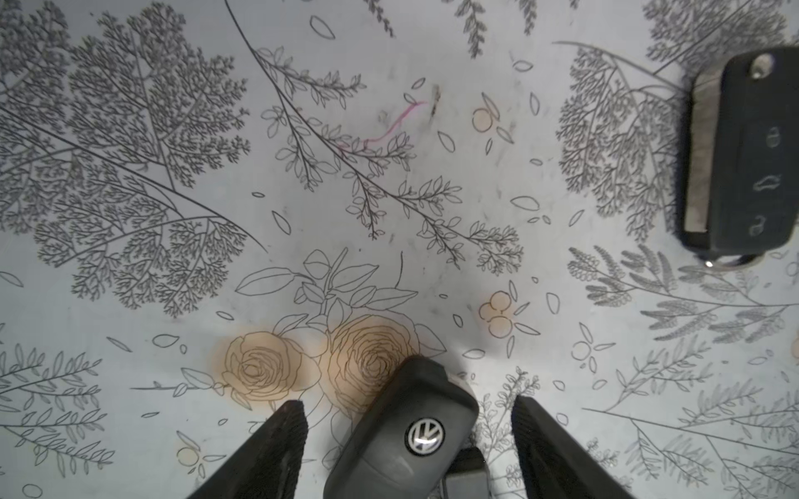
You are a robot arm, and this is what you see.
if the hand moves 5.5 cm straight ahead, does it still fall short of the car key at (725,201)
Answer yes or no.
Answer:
no
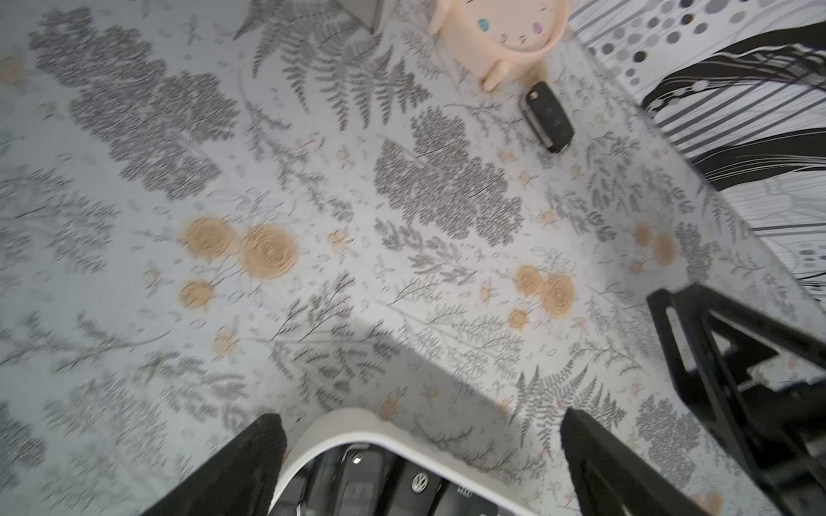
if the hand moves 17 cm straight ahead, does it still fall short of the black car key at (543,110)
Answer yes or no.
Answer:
yes
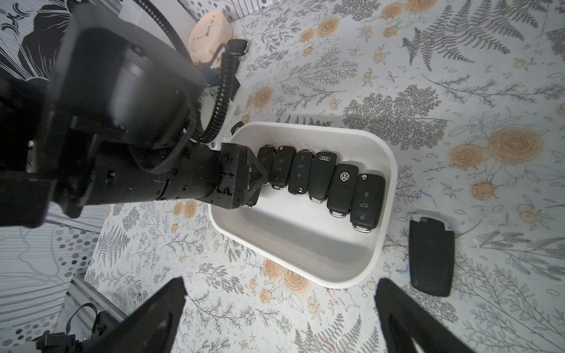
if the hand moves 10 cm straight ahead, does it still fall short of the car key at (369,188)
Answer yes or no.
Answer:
yes
